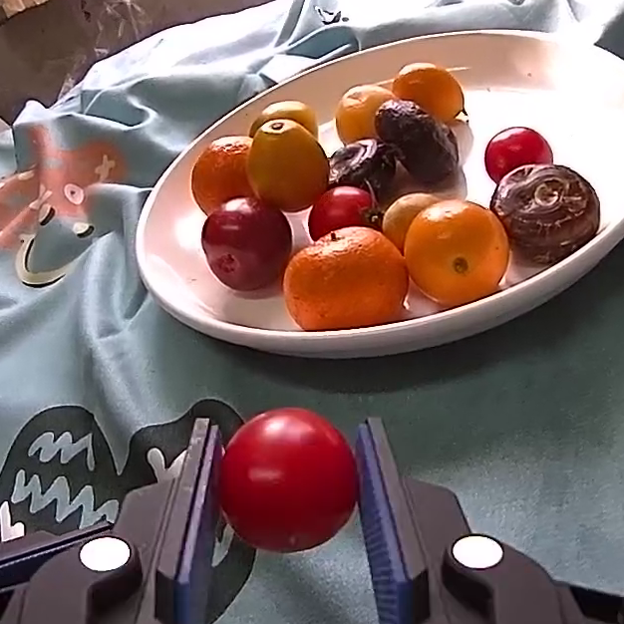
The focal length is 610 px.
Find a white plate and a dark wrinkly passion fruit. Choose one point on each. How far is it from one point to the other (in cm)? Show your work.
White plate: pixel (602, 125), depth ≈ 26.3 cm
Dark wrinkly passion fruit: pixel (426, 147), depth ≈ 26.3 cm
Offset in the image plane ≈ 9.2 cm
Depth offset = 26.3 - 26.3 = 0.0 cm
Distance = sqrt(offset in the image plane^2 + depth offset^2) = sqrt(9.2^2 + 0.0^2) = 9.2 cm
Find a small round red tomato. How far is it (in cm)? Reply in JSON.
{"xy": [287, 475], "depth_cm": 11.4}
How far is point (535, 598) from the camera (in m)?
0.067
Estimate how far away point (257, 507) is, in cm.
11.3
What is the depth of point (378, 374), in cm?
21.6
